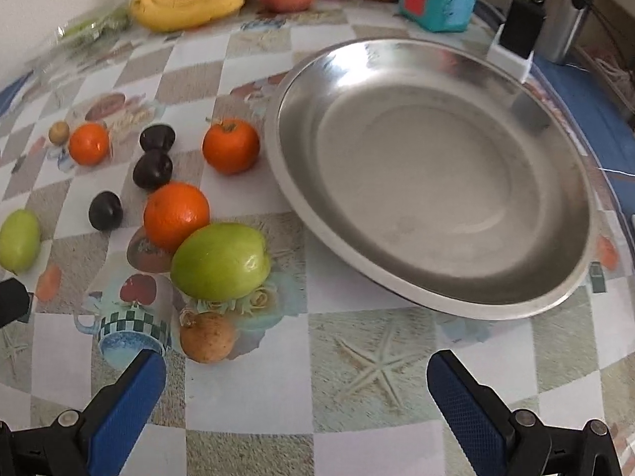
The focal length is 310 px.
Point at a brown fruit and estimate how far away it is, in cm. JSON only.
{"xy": [208, 337], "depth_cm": 13.7}
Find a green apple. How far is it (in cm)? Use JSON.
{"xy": [220, 261], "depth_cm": 13.9}
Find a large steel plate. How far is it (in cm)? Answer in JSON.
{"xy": [437, 270], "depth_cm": 16.1}
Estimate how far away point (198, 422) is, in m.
0.141
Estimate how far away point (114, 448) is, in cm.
6.3
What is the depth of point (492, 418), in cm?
6.2
